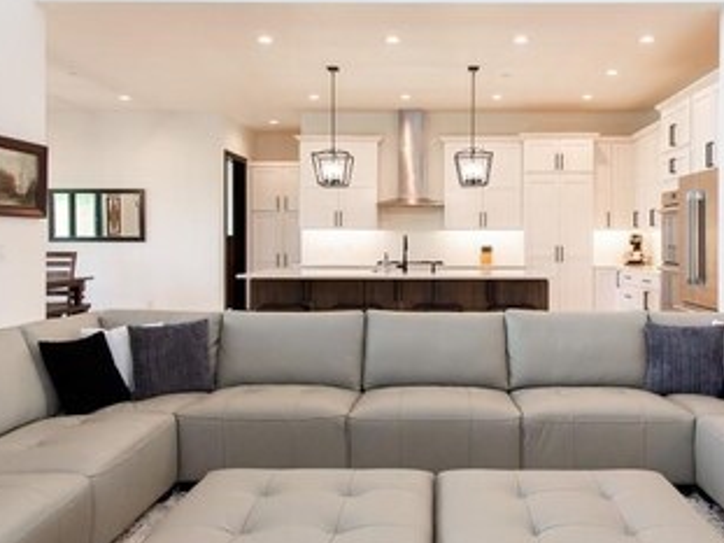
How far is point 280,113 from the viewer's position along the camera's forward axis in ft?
29.6

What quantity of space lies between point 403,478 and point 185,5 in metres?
3.84

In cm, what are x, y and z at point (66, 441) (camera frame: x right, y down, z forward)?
(-116, 67, 286)

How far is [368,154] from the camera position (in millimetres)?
8526

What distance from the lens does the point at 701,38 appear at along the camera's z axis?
17.1ft

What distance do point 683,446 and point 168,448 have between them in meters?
2.39

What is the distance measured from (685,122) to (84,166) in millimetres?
7414

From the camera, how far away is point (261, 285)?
6831 mm

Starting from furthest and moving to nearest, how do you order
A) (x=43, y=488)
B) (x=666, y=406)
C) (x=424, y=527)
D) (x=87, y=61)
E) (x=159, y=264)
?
(x=159, y=264) > (x=87, y=61) > (x=666, y=406) > (x=43, y=488) > (x=424, y=527)

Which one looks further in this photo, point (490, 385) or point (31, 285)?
point (31, 285)

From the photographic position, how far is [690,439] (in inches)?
120

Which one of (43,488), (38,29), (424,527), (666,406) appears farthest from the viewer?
(38,29)

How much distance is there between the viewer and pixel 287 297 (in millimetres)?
6726

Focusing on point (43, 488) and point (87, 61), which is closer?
point (43, 488)

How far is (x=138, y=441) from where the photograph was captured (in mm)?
2955

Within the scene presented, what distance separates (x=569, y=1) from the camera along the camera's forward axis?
176 inches

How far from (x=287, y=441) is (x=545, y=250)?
5.69 meters

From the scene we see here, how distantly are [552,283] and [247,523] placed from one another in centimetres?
670

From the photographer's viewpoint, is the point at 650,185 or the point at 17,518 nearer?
the point at 17,518

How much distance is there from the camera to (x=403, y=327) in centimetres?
378

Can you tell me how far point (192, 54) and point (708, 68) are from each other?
4934 mm

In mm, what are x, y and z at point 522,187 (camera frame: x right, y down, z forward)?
(2041, -1062, 8209)

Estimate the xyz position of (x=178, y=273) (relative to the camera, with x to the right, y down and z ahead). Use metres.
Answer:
(-2.36, 0.01, 9.11)
